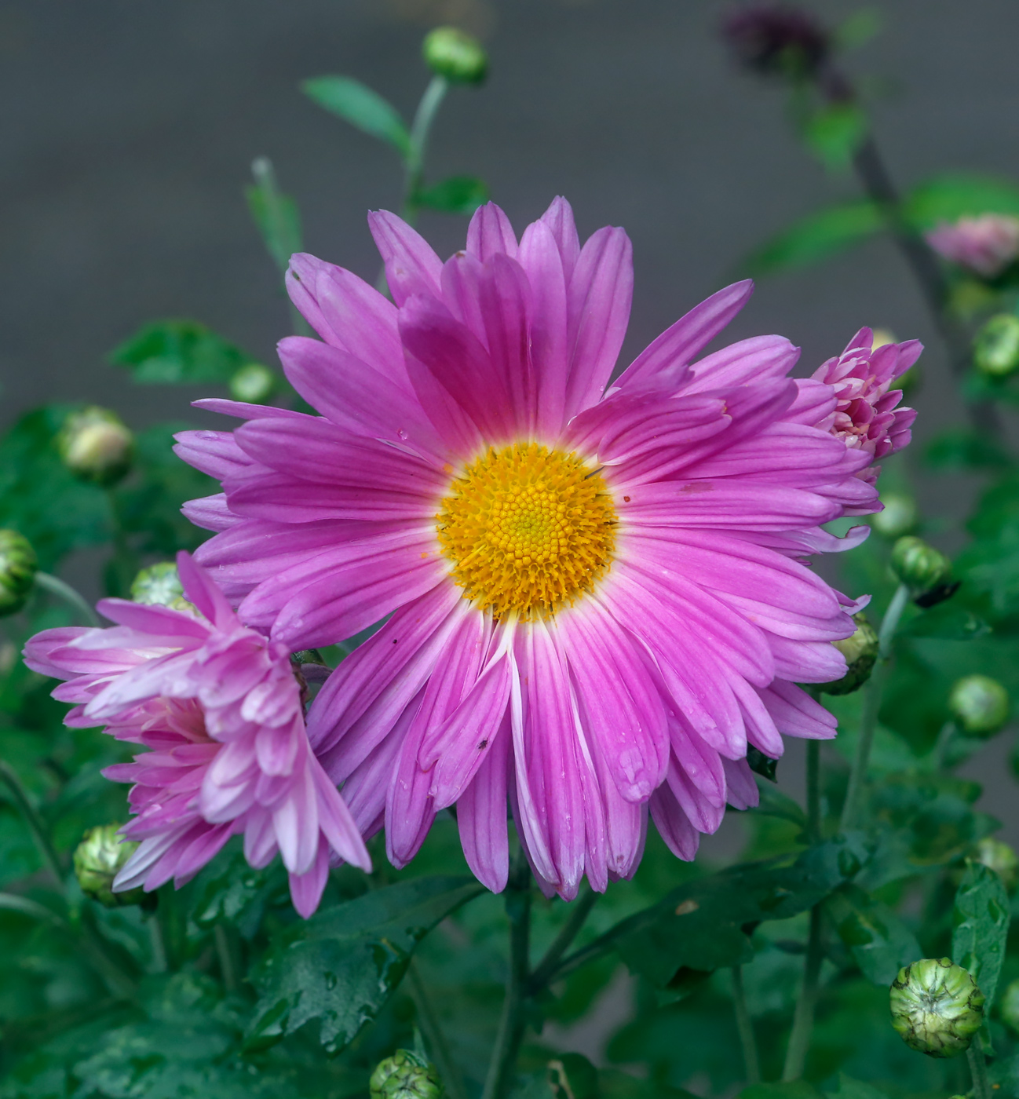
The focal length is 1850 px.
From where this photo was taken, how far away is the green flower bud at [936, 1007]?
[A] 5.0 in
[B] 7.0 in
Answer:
B
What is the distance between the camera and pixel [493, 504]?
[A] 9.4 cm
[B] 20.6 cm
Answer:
B
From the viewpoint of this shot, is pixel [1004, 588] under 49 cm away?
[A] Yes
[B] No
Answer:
A
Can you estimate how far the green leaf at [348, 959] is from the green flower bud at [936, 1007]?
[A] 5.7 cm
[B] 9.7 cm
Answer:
A
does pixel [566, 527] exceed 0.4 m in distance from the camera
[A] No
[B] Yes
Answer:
A
